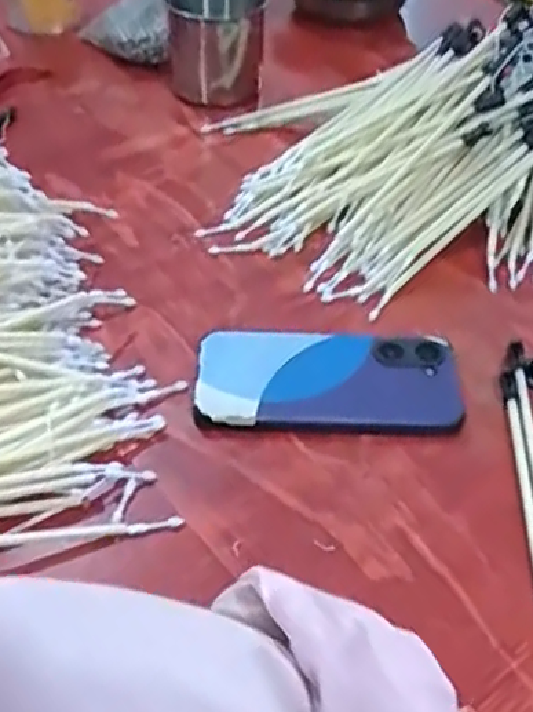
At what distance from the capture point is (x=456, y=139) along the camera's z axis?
616 mm

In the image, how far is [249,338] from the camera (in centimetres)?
51.7

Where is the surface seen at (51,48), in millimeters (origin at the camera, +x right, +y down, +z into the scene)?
(-228, -325, 851)

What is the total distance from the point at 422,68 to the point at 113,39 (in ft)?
1.04

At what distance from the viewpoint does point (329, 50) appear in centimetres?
96.0

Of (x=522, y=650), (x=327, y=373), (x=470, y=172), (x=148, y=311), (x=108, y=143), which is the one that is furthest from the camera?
(x=108, y=143)

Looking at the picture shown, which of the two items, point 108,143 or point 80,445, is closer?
point 80,445

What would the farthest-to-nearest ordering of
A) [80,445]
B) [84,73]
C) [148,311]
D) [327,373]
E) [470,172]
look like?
[84,73]
[470,172]
[148,311]
[327,373]
[80,445]

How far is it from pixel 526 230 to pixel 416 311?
0.12m

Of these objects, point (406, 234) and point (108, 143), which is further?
point (108, 143)

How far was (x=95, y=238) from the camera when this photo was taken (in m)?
0.62

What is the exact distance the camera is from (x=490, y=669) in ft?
1.22

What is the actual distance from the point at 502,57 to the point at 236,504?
42.8 cm

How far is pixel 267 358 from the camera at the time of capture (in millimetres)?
504

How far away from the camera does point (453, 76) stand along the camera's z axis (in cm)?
64.4

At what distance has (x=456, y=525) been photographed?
0.43 metres

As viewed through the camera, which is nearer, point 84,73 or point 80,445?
point 80,445

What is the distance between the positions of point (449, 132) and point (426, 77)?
0.07 meters

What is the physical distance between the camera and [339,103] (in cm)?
72.8

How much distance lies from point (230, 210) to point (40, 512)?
304 mm

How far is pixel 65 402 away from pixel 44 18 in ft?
1.81

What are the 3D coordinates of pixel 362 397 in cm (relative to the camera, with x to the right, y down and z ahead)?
(6.0, 2.6, 49.1)

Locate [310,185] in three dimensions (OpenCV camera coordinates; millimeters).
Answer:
(35, -135, 631)
